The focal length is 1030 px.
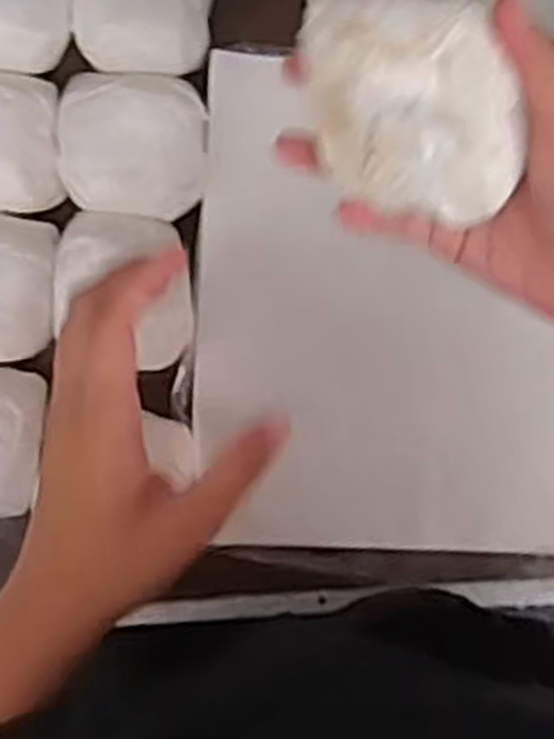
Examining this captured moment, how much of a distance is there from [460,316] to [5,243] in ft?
0.820

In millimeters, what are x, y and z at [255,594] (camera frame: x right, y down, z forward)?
(-13, 120, 600)

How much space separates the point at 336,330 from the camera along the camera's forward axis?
580 millimetres

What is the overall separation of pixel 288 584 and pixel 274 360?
0.123 meters

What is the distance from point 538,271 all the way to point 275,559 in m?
0.268

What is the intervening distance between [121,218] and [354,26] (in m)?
0.245

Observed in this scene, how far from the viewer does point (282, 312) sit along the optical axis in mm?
581

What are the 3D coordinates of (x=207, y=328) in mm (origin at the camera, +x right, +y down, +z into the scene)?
(-39, -24, 583)

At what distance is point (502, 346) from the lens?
576 millimetres

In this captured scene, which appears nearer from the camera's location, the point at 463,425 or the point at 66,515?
the point at 66,515

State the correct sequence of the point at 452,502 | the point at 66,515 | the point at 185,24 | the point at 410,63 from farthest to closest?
the point at 452,502 > the point at 185,24 > the point at 66,515 > the point at 410,63

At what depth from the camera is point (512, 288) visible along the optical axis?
40.1cm

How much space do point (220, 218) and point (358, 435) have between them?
0.466 feet

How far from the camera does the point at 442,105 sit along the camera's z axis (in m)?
0.351

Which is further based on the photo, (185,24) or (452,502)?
(452,502)

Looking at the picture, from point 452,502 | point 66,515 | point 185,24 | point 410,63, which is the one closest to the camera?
point 410,63

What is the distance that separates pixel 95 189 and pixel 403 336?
0.187 m

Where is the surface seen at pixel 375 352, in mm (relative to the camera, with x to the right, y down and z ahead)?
(54, -11, 580)

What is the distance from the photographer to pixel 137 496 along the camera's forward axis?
1.248ft

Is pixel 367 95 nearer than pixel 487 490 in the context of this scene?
Yes

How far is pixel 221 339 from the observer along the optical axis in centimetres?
58.3

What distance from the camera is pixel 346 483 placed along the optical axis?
0.598 meters

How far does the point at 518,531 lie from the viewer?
60.5 cm
